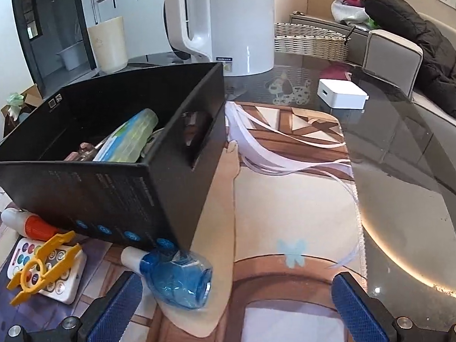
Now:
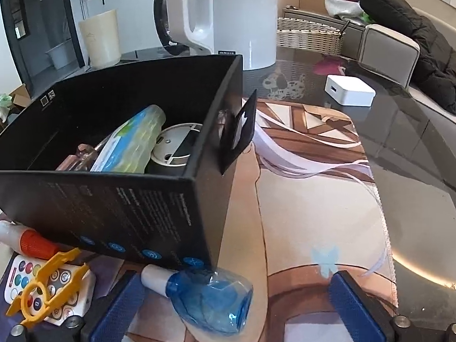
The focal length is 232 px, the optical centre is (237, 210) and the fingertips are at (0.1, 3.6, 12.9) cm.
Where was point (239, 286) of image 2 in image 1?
[200, 265]
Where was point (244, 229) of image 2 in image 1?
[217, 220]
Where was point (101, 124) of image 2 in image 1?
[102, 126]
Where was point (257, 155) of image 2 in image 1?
[239, 155]
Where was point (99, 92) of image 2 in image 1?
[100, 97]
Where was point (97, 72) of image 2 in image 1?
[99, 79]
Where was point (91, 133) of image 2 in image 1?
[93, 134]
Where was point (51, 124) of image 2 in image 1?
[58, 124]
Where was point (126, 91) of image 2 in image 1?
[124, 96]
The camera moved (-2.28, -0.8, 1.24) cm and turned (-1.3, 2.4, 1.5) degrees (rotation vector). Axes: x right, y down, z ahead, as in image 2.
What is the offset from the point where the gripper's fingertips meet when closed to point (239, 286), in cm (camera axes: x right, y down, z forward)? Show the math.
Same point in image 1: (200, 265)
Lens distortion: small
Without the rotation = (200, 265) rotated by (1.3, -2.4, -1.5) degrees = (192, 261)
Shift in x = 192 - 239 = -47 px
Pixels from centre = 192 - 237 = -45 px
Depth = (focal length * move right - pixels from centre * move ahead) / shift = (232 * (-2.28) - (-45) * 1.24) / (-47) = (-528.96 - (-55.8)) / (-47) = -473.16 / (-47) = 10.1 cm
Right of the camera ≈ 0.1 cm
Down from the camera ≈ 3.5 cm
Offset = (right, down, depth) - fingertips = (0.1, 3.5, 10.1) - (0.1, 3.6, 12.9) = (0.0, -0.1, -2.8) cm
Between the fingers? maybe
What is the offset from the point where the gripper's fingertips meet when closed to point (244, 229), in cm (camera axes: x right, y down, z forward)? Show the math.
Same point in image 1: (217, 220)
Lens distortion: small
Without the rotation = (217, 220) rotated by (1.3, -2.4, -1.5) degrees = (207, 215)
Shift in x = 207 - 244 = -37 px
Pixels from centre = 207 - 237 = -30 px
Depth = (focal length * move right - pixels from centre * move ahead) / shift = (232 * (-2.28) - (-30) * 1.24) / (-37) = (-528.96 - (-37.2)) / (-37) = -491.76 / (-37) = 13.3 cm
Right of the camera = (x - centre x) * depth / focal length = (244 - 237) * 13.3 / 232 = 0.4 cm
Down from the camera = (y - centre y) * depth / focal length = (229 - 210) * 13.3 / 232 = 1.1 cm
Offset = (right, down, depth) - fingertips = (0.4, 1.1, 13.3) - (0.1, 3.6, 12.9) = (0.3, -2.5, 0.4) cm
Between the fingers? no
